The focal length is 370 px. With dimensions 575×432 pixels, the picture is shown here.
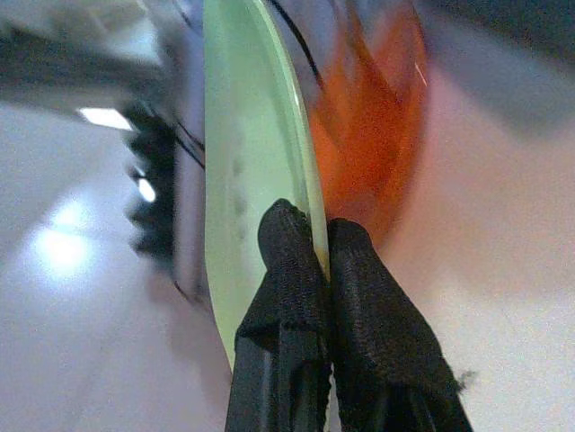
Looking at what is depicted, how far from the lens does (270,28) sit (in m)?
0.092

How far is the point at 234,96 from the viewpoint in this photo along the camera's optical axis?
7.01 inches

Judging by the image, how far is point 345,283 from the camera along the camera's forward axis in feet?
0.229

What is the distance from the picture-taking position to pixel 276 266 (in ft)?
0.238

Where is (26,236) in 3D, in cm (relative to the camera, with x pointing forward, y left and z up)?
(86.3, 63.2, -3.4)

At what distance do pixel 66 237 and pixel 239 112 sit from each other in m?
0.879

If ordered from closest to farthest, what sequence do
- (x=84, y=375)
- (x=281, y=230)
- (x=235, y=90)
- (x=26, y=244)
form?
(x=281, y=230) → (x=235, y=90) → (x=84, y=375) → (x=26, y=244)

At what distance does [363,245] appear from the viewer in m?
0.078

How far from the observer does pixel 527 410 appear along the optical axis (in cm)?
13.9

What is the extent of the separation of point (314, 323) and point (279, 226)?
0.030 meters

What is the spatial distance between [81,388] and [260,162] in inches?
26.98

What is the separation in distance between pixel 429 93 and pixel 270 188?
17.8cm

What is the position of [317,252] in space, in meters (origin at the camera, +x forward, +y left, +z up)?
(0.079, -0.006, -0.007)

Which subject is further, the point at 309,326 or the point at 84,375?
the point at 84,375

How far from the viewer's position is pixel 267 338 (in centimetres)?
6.3

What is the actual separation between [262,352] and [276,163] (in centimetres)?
10.1

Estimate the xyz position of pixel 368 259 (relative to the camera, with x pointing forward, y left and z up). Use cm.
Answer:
(7.4, -1.6, -0.8)

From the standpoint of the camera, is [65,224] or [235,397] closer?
[235,397]

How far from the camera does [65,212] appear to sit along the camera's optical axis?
3.036ft

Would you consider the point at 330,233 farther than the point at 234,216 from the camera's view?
No

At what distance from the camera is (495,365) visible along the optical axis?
0.516ft

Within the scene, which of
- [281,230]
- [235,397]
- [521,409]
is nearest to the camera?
[235,397]
